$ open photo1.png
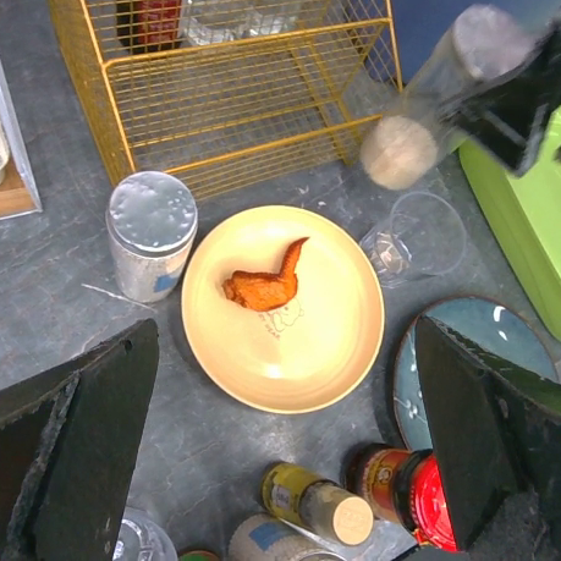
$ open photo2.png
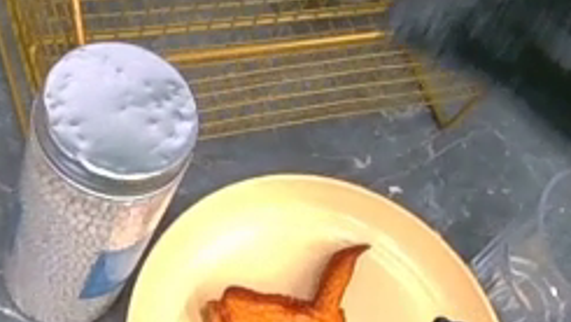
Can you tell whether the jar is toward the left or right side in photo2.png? Left
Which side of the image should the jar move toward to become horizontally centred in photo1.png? Left
